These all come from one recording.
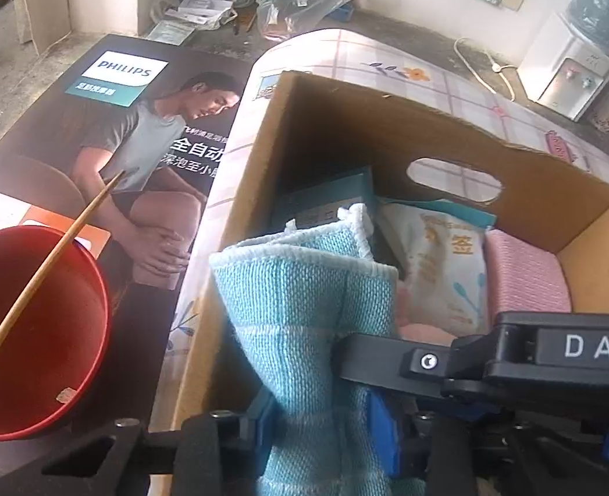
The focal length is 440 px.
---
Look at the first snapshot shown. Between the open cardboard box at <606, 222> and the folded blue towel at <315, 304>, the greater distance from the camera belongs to the open cardboard box.
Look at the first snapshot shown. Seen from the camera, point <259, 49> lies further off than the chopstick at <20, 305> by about 111.2 centimeters.
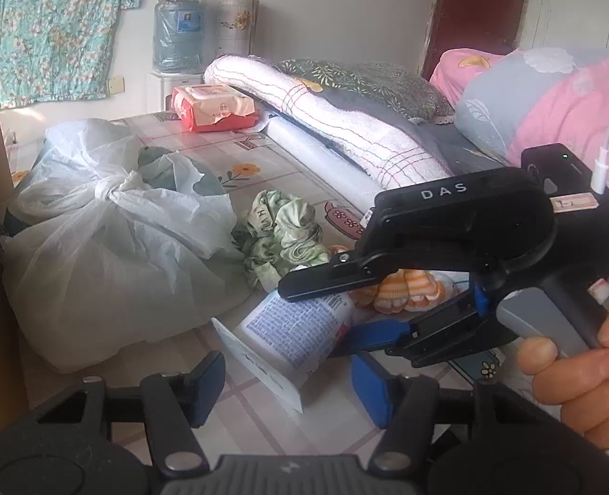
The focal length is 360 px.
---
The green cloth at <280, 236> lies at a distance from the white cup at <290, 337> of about 9.9 centimeters.
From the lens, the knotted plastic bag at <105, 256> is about 19.1 centimeters away.
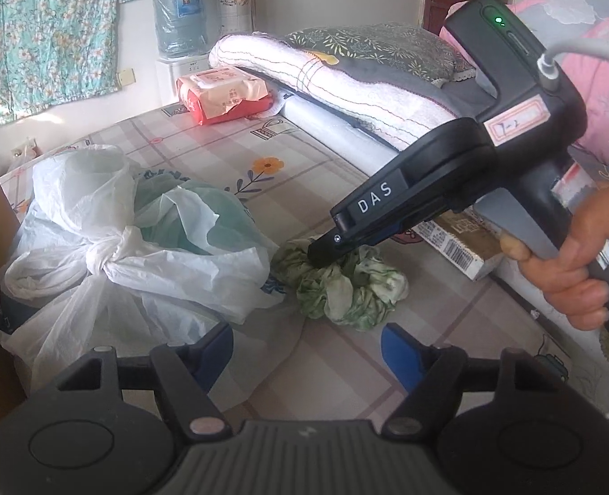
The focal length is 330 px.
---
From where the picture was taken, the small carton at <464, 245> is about 24.0 centimeters away.
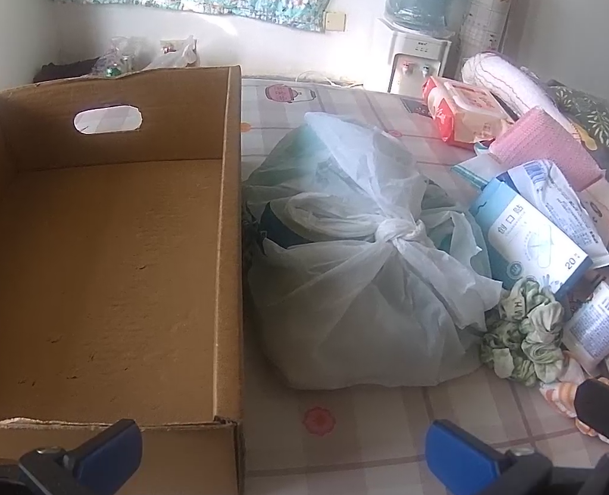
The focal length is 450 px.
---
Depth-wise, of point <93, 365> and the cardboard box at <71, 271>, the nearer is point <93, 365>.
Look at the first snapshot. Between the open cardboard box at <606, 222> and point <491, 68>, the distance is 163.2 centimeters.
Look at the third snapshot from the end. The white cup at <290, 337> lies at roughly 17.9 centimeters from the camera.
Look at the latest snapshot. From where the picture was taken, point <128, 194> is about 43.6 centimeters away.
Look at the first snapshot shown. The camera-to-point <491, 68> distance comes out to 164.2 centimeters.
